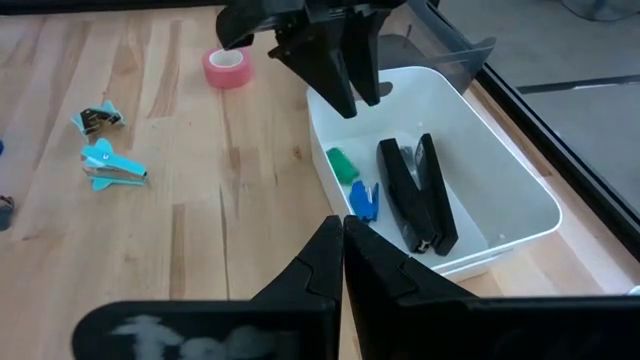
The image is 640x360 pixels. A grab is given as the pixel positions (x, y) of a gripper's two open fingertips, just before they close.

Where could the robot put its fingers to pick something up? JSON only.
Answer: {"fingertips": [[67, 132], [129, 111]]}

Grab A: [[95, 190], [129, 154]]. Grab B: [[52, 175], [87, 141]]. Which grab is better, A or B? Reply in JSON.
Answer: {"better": "A", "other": "misses"}

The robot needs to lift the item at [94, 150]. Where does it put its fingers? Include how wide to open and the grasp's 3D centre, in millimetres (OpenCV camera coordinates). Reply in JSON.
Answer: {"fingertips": [[94, 191], [132, 155]], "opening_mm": 49, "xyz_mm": [-195, -8, 310]}

